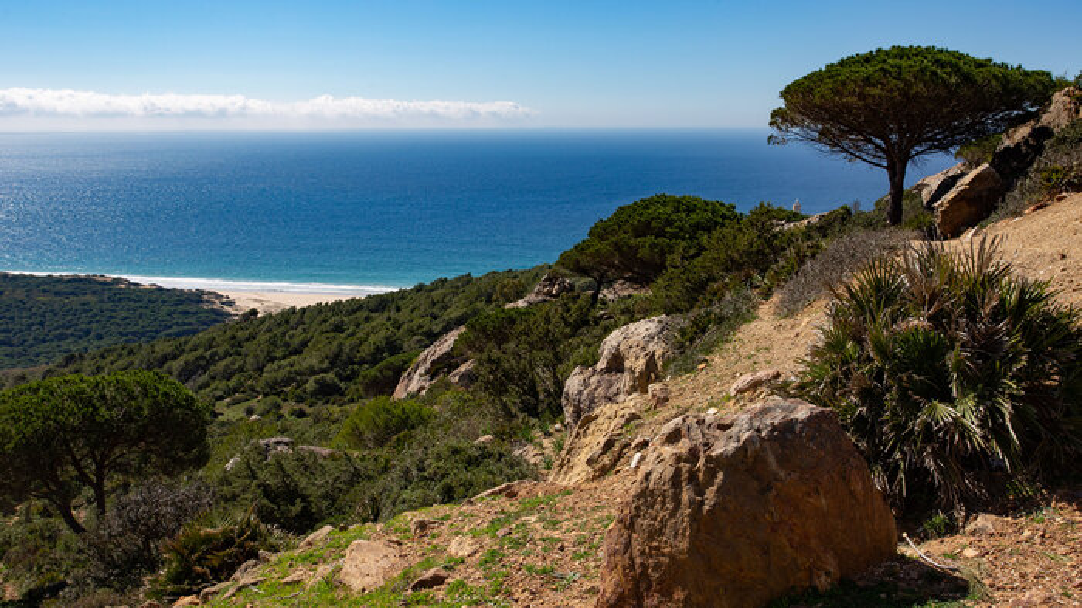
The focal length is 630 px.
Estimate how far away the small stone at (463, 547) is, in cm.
665.0
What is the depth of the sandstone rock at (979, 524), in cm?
466.0
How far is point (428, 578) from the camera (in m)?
6.000
